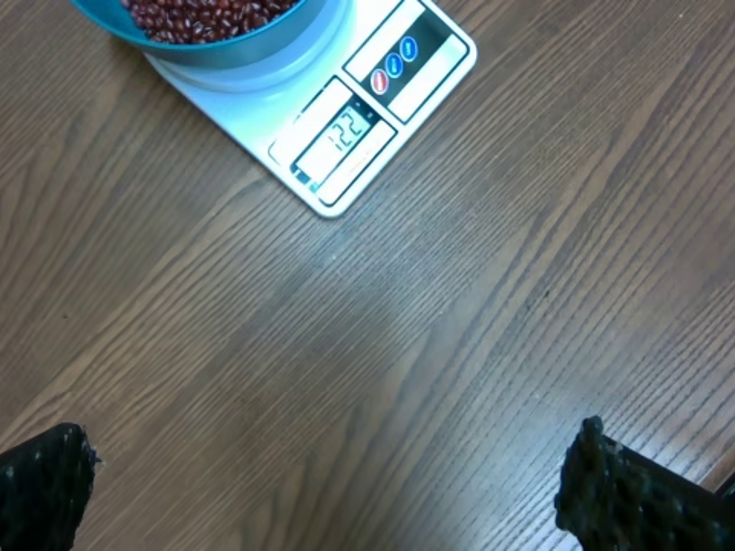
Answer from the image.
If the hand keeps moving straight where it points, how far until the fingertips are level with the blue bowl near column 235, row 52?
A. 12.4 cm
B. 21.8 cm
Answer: B. 21.8 cm
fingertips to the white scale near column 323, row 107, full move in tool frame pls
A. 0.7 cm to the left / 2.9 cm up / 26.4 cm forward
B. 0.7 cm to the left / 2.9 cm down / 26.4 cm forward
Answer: A. 0.7 cm to the left / 2.9 cm up / 26.4 cm forward
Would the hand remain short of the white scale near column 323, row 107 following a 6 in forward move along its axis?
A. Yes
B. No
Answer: A. Yes
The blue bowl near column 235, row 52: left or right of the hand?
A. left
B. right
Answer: A. left
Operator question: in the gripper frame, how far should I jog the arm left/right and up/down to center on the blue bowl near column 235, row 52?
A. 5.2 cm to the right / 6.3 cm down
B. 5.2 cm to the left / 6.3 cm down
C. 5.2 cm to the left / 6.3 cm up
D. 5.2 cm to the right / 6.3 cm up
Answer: C. 5.2 cm to the left / 6.3 cm up
